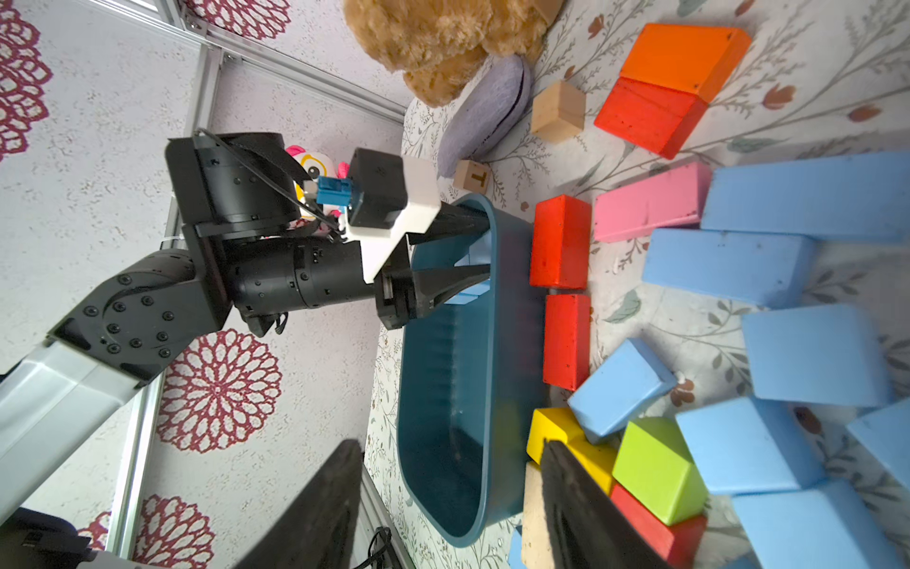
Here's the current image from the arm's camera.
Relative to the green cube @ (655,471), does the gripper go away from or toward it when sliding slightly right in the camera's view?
toward

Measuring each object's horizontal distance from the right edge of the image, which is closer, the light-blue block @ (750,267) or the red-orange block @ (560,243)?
the light-blue block

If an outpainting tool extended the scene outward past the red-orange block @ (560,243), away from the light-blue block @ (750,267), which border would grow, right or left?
left

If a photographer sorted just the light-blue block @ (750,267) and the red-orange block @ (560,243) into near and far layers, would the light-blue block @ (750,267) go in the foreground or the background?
the foreground

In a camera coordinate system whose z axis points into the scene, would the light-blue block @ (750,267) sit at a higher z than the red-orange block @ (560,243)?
no

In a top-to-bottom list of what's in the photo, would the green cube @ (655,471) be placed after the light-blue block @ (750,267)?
yes

